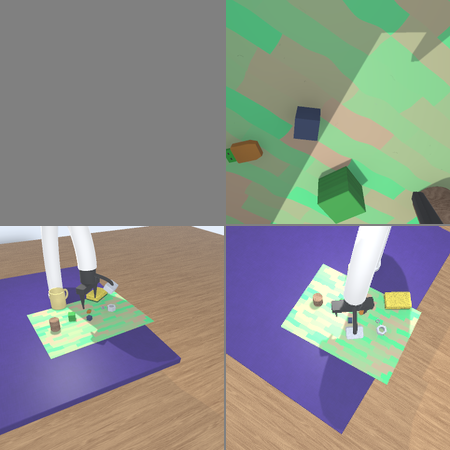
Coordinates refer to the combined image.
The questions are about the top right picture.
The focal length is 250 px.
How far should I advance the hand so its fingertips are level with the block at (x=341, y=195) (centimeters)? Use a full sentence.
Depth-wise, along the approach, the block at (x=341, y=195) lies in front of the fingers by 6.4 centimeters.
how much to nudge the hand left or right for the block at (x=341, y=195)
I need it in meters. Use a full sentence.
The horizontal offset in the image from the tool tip to the block at (x=341, y=195) is 0.021 meters right.
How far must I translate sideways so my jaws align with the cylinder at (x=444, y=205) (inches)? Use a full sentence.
The lateral shift required before the jaws line up with the cylinder at (x=444, y=205) is 4.7 inches right.
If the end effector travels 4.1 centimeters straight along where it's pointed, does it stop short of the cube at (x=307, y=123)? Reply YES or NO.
YES
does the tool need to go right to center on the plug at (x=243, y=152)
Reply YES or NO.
NO
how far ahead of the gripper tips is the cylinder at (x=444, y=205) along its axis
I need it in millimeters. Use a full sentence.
The forward offset of the cylinder at (x=444, y=205) from the gripper's fingertips along the gripper's pointing direction is 72 millimeters.
